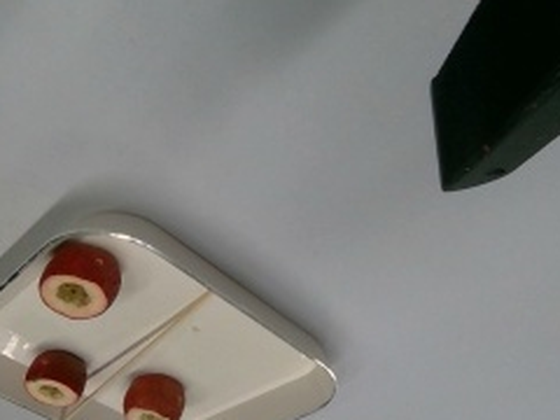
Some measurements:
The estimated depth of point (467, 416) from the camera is 28.1 cm.
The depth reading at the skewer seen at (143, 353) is 25.1 cm.
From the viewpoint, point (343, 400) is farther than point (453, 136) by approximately 19.0 cm.
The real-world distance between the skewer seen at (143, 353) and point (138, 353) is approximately 0.3 cm.
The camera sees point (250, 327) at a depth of 23.5 cm.
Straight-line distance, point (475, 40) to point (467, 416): 25.5 cm.
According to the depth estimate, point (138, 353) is 25.3 cm from the camera.
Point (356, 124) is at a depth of 16.5 cm.
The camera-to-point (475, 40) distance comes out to 8.1 cm.
